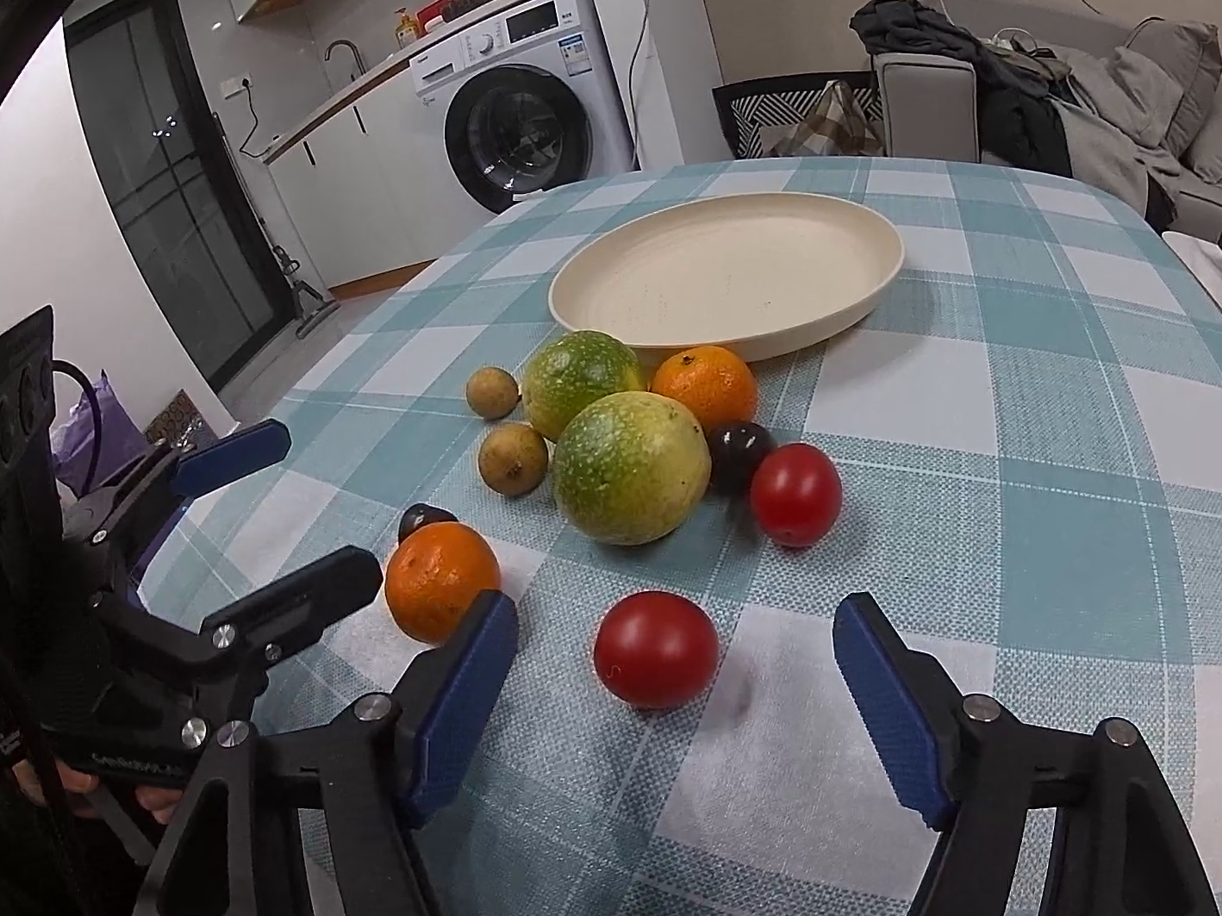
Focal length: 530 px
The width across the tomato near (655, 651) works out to 32 millimetres.
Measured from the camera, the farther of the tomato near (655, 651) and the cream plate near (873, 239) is the cream plate.
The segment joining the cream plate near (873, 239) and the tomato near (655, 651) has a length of 265 millimetres.
